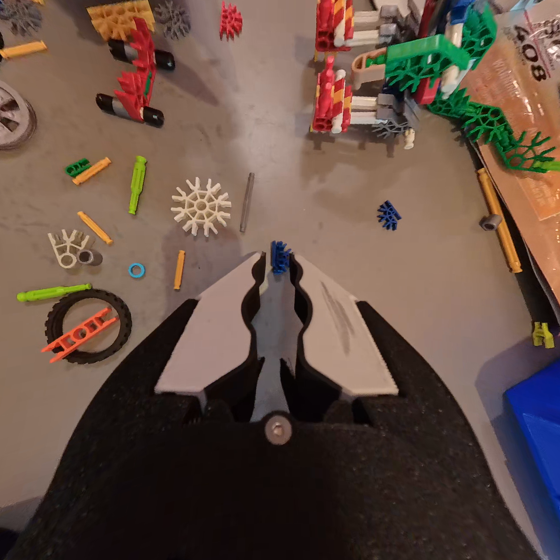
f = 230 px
dist the spot at [47, 64] to the spot at [206, 355], in millimetres? It comes to 218 millimeters.
Between the spot at [550, 471] and the spot at [262, 119], what's the distance, in millimetres? I'd say 304 millimeters.
Depth of the spot at [43, 256] minus depth of the spot at [206, 355], in millimetres? It's 73 millimeters farther away.
does the camera sit more than 68 millimeters from the spot at [550, 471] Yes.
Please report the distance between the lens and the spot at [1, 544]. Use millimetres. The camera is 135 millimeters from the spot at [1, 544].
Tell me how far into the scene the spot at [262, 119] sits, measured from the camera. Use millimetres. It's about 168 millimeters away.
How far is the spot at [132, 346] from where the picture was taken, in millimetres? Around 151 millimeters.
